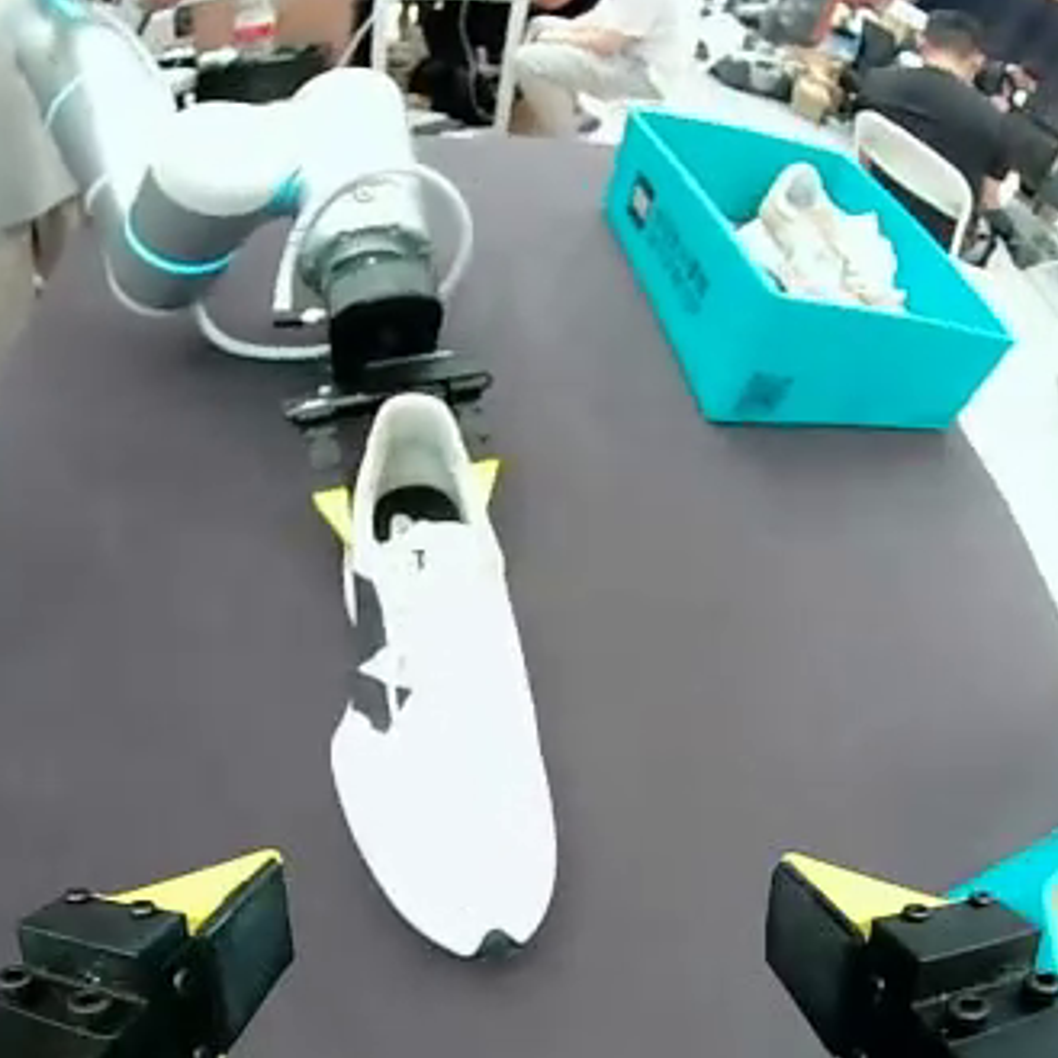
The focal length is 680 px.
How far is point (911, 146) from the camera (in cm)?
126.2
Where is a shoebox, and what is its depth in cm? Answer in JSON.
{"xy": [766, 358], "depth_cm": 47.7}
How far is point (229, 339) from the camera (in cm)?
50.0
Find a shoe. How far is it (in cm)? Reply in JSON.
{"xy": [438, 770], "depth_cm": 31.2}
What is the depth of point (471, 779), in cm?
31.2
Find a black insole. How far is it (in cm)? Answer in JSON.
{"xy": [416, 503], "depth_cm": 40.1}
